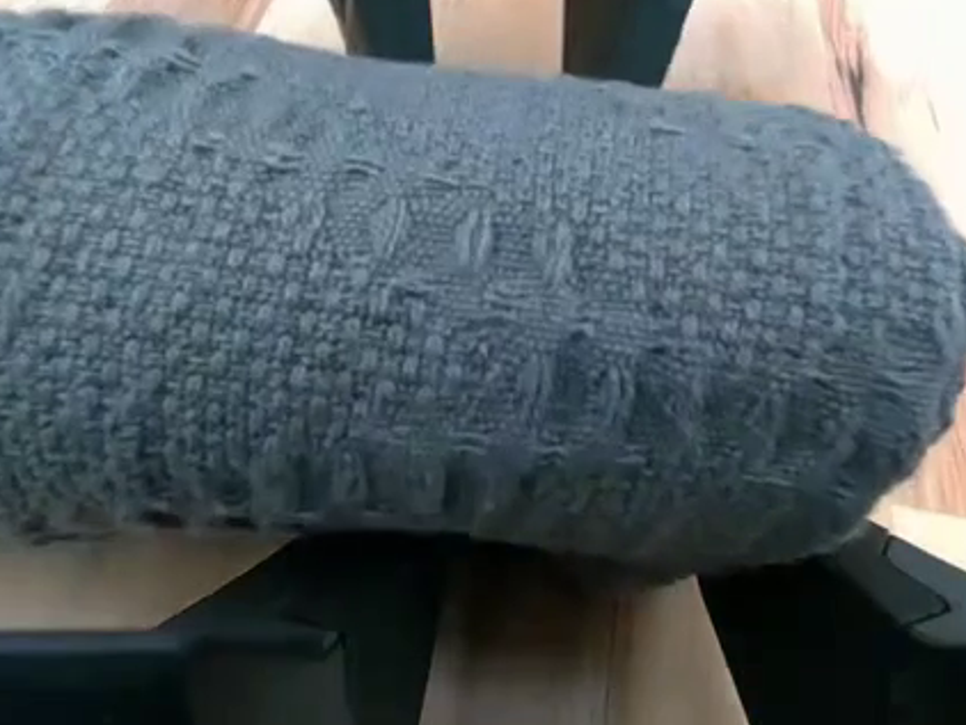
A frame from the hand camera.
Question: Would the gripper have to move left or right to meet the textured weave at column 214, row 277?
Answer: Left.

